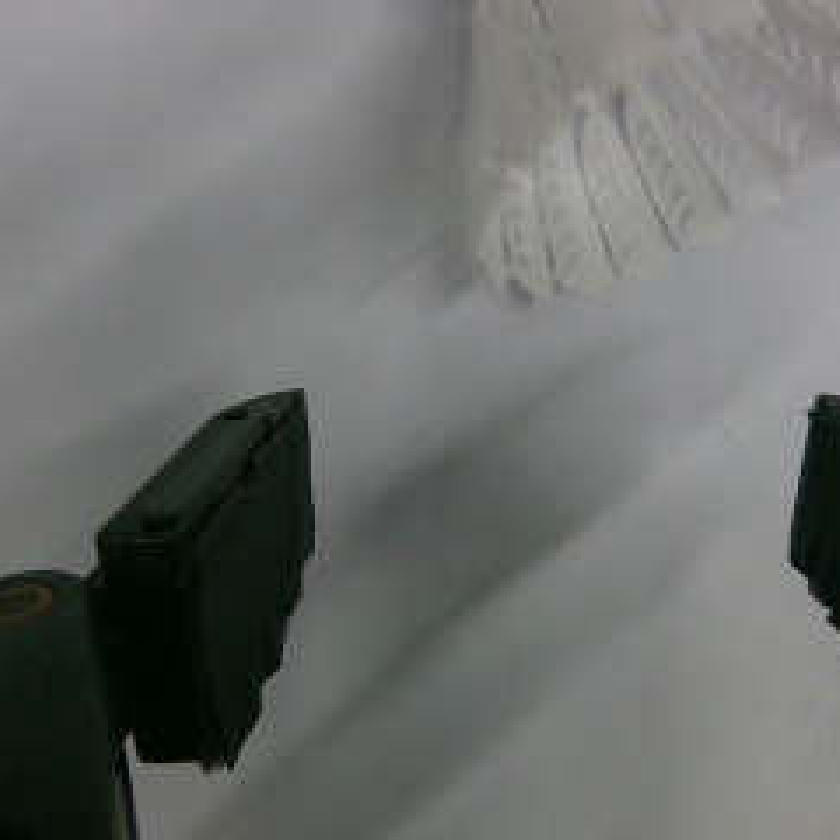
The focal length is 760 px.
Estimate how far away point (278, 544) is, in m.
0.090
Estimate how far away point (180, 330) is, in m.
0.127
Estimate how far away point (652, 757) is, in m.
0.139
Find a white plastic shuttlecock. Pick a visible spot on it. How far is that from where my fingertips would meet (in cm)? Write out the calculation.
Where the fingertips would meet: at (551, 471), depth ~ 11.4 cm
White plastic shuttlecock: at (659, 103), depth ~ 13.8 cm
Ahead = object depth - fingertip depth = 13.8 - 11.4 = 2.4 cm
Right of the fingertips ~ 2.2 cm
Down from the fingertips ~ -6.5 cm
Distance = sqrt(ahead**2 + right**2 + down**2) = sqrt(2.4**2 + 2.2**2 + (-6.5)**2) = 7.3 cm
